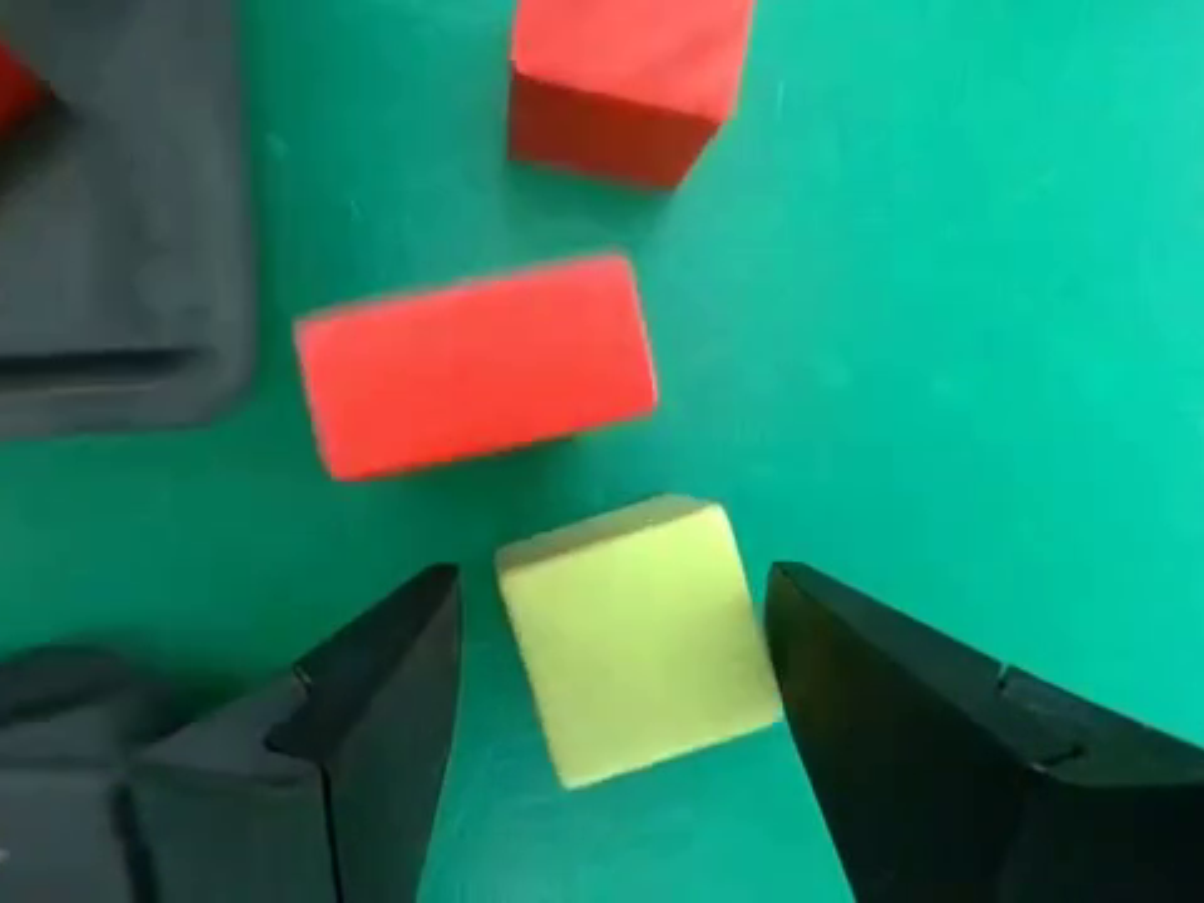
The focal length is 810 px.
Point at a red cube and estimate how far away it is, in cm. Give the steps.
Position in the image: (625, 91)
Edges: (510, 94), (736, 94)
Size in pixels = 736 − 510 = 226 px
True size ≈ 2.8 cm
Distance from the camera = focal length × true size ÷ size in pixels = 810 × 2.8 ÷ 226 = 10.0 cm
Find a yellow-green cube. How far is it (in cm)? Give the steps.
Position in the image: (635, 638)
Edges: (525, 671), (750, 602)
Size in pixels = √((750 − 525)² + (671 − 602)²) = 235 px
True size ≈ 2.9 cm
Distance from the camera = focal length × true size ÷ size in pixels = 810 × 2.9 ÷ 235 = 10.0 cm
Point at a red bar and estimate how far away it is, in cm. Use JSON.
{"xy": [477, 364], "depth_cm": 6.8}
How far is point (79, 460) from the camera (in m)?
0.12
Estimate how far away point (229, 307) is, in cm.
12.1
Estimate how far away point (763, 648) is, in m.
0.10
